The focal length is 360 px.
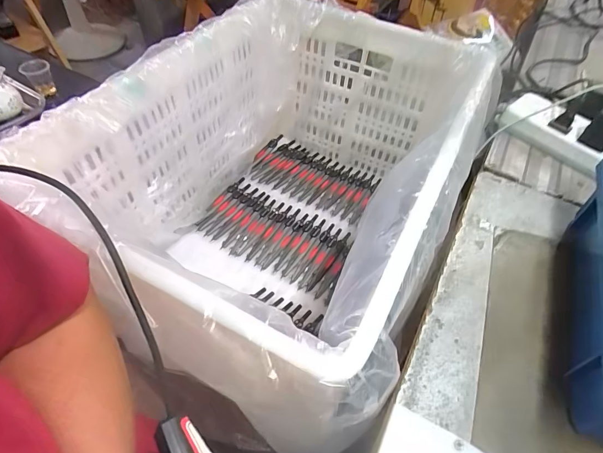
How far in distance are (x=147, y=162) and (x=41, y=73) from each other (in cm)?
47.4

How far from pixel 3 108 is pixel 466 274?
74.9cm

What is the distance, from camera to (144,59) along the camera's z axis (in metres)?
0.42

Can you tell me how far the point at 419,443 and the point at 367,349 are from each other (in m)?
0.10

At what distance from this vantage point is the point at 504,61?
74.2cm

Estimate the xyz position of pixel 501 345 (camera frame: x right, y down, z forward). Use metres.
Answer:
(0.179, 0.107, 0.323)

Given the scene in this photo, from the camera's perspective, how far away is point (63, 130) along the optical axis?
341 millimetres

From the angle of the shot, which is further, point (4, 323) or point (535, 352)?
point (535, 352)

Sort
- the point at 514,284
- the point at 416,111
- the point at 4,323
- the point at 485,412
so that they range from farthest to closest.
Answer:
the point at 416,111 → the point at 514,284 → the point at 485,412 → the point at 4,323

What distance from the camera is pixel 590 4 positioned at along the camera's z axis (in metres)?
0.85

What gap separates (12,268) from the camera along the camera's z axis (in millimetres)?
191

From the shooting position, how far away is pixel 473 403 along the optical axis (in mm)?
291

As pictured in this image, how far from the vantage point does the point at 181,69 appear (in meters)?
0.45

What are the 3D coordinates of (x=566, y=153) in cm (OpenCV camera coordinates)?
(34.5, -9.4, 48.5)

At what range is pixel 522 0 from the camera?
0.86 meters

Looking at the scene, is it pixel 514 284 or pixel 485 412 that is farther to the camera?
pixel 514 284

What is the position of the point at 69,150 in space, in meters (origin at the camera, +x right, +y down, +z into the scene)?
(-0.223, -0.072, 0.352)

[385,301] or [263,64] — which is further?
[263,64]

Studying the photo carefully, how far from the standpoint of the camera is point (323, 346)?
0.22 meters

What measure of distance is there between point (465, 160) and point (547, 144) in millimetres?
216

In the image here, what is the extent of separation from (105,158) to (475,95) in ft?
1.34

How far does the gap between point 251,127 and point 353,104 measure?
0.17 m

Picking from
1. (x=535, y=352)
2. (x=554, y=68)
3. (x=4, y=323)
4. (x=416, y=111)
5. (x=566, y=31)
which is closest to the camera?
(x=4, y=323)
